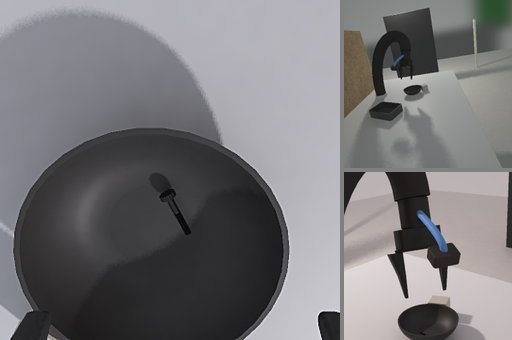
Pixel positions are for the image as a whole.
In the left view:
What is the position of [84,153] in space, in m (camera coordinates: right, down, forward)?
(-0.042, -0.008, 0.200)

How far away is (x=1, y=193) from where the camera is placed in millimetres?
240

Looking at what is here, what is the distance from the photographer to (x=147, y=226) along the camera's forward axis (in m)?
0.243

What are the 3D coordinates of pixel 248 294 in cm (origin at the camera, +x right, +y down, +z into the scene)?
(4.5, 7.1, 23.1)

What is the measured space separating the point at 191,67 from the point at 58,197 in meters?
0.100

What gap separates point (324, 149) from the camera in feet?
0.760

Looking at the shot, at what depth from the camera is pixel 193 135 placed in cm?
18.5

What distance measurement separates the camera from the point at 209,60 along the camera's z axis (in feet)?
0.707

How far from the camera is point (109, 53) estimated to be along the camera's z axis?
214 mm

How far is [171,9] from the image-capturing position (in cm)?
20.7

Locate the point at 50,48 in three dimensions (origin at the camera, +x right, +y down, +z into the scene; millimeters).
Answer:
(-63, -64, 214)

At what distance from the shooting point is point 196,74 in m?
0.218

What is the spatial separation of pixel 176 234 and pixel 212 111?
3.03 inches

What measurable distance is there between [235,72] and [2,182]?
0.484 ft

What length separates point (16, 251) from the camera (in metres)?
0.205
